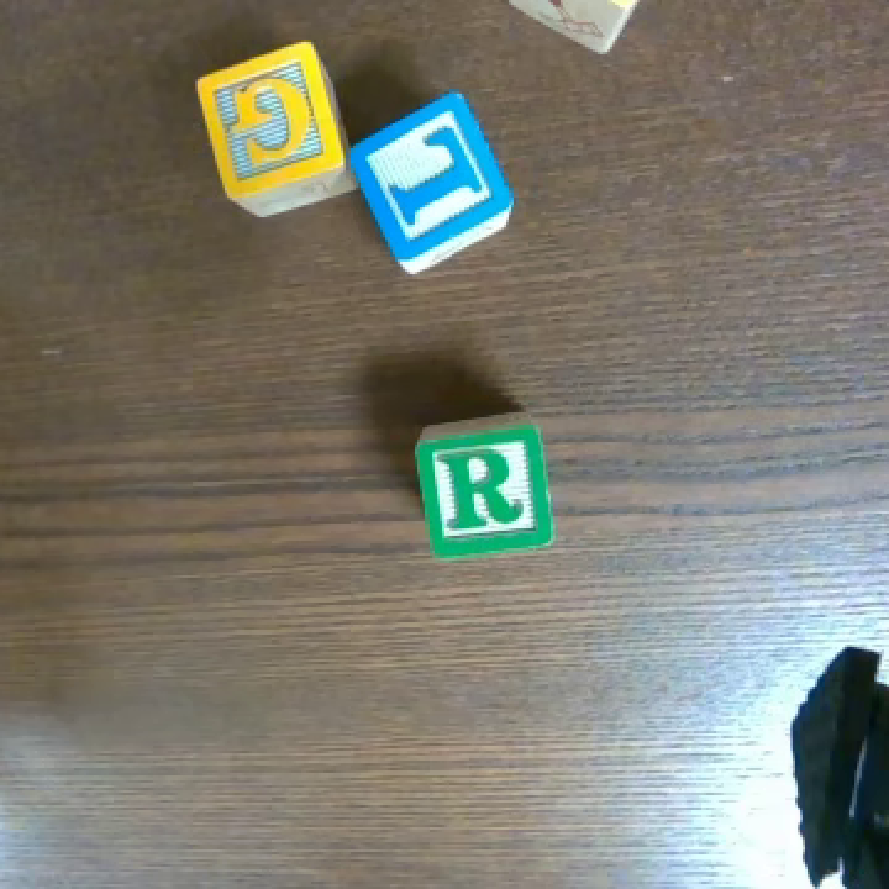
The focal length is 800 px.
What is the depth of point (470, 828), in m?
0.241
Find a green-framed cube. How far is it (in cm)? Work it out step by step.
Position in the image: (480, 458)
Edge pixels: (475, 420), (494, 555)
Apparent span = sqrt((494 - 475)^2 + (555 - 420)^2) = 136 px
Physical span: about 3.4 cm
Depth = focal length * physical span / apparent span = 800 * 3.4 / 136 = 20.0 cm
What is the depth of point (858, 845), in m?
0.083
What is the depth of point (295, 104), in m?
0.190
